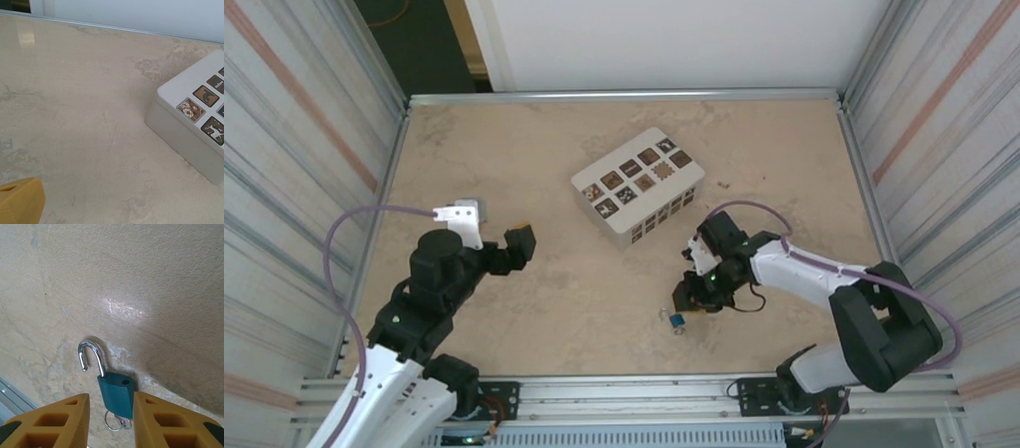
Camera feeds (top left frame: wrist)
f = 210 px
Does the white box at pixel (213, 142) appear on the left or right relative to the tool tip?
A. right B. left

A

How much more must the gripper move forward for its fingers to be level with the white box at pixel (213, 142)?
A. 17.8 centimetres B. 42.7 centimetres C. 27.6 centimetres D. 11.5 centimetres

A

